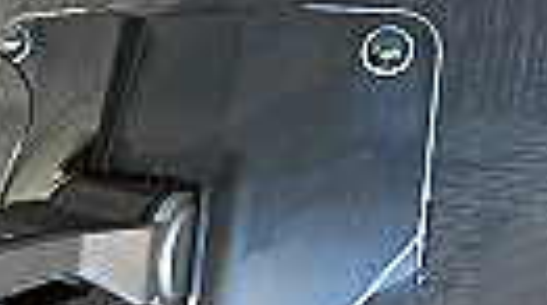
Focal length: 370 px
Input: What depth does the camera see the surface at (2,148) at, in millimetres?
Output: 528
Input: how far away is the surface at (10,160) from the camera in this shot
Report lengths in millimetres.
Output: 519
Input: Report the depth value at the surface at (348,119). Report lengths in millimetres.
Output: 415
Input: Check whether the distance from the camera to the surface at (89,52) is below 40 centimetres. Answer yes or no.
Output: No.
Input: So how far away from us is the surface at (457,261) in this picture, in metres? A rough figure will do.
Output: 0.64
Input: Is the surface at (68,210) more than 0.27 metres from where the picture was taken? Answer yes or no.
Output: Yes.
